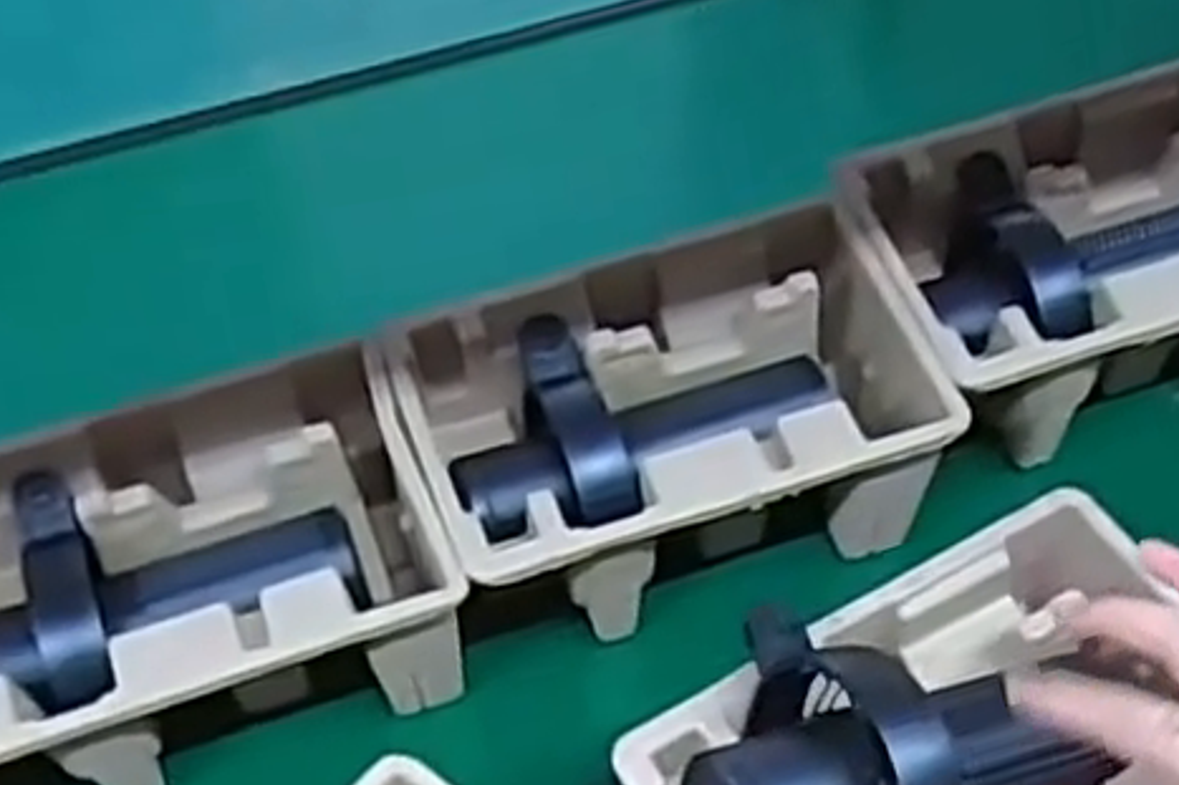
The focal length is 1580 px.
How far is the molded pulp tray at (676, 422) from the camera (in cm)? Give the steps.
Edge pixels: (442, 515), (931, 348)
Real span ~ 23.4 cm
Span in pixels = sqrt((931 - 442)**2 + (515 - 348)**2) = 517 px
Distance = focal length * real span / span in pixels = 1580 * 23.4 / 517 = 71.5 cm
